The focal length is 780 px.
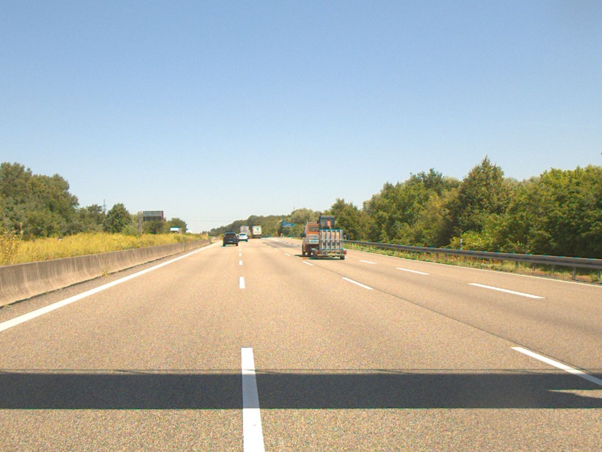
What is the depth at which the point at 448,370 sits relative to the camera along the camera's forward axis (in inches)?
353

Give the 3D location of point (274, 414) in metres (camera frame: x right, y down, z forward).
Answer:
(-0.23, 1.54, 6.65)

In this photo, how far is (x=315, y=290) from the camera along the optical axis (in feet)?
71.0

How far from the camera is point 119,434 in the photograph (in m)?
5.95

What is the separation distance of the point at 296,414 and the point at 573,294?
15.8 meters

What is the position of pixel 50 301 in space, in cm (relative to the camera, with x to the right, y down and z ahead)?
(-569, 163, 1742)

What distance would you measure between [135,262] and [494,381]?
29.1 metres

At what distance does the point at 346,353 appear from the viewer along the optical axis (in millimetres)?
10141

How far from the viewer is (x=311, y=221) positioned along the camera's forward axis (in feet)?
186

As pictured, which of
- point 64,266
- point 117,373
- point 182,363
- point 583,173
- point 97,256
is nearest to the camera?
point 117,373

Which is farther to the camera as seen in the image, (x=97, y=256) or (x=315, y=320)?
(x=97, y=256)

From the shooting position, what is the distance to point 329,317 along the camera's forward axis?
14616 millimetres

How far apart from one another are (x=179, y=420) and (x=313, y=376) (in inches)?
97.0

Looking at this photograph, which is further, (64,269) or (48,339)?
(64,269)

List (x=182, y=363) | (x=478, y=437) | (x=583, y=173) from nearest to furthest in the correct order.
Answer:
(x=478, y=437) → (x=182, y=363) → (x=583, y=173)

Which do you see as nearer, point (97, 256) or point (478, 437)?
point (478, 437)

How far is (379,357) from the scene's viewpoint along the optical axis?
9.88 m

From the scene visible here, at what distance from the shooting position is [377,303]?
17.9 meters

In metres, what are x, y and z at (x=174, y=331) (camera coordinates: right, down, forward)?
(-2.01, 1.60, 12.26)

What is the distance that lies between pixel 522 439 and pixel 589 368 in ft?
12.5

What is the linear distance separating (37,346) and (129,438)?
5.05m

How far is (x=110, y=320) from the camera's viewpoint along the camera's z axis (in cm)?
1372

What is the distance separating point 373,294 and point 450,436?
14.5m
